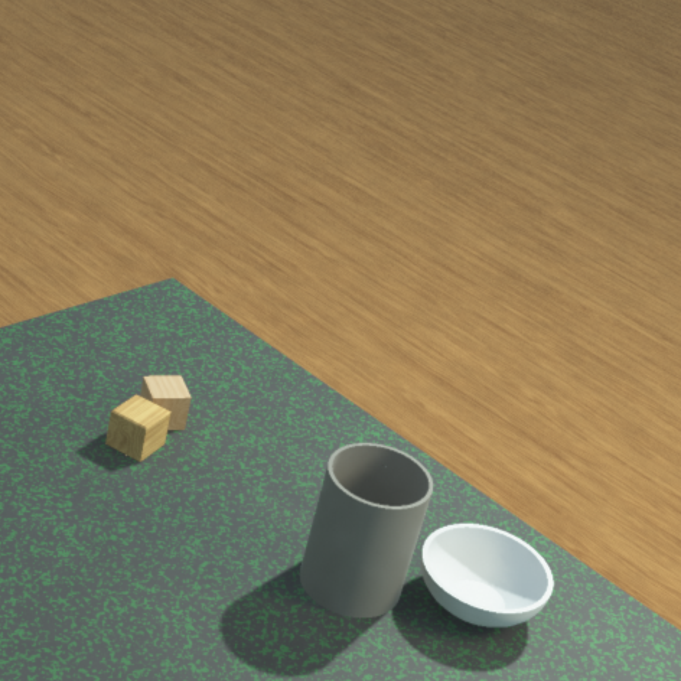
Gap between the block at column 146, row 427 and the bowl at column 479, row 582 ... 9.4 in
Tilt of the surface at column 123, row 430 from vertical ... 0°
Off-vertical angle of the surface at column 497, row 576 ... 54°
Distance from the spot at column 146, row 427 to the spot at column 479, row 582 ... 11.5 in
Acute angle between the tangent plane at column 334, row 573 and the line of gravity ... 0°
